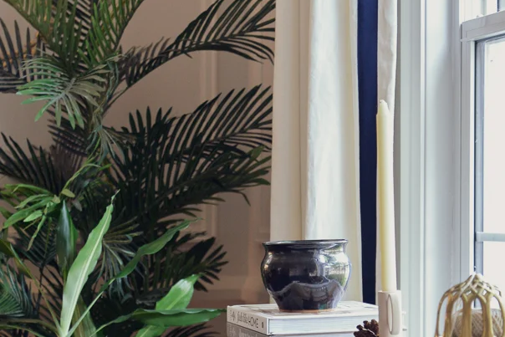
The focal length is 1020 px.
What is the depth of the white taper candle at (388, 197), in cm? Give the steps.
Opposite edges: (383, 100), (388, 292)
Actual span ≈ 26.8 cm
Span in the image = √((388 - 383)² + (292 - 100)²) = 192 px
Depth = focal length × actual span / span in the image = 1020 × 26.8 / 192 = 142.4 cm
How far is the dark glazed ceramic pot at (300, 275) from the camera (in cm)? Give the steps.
Opposite edges: (261, 272), (351, 272)
Actual span ≈ 14.3 cm
Span in the image = 351 - 261 = 90 px
Depth = focal length × actual span / span in the image = 1020 × 14.3 / 90 = 162.1 cm
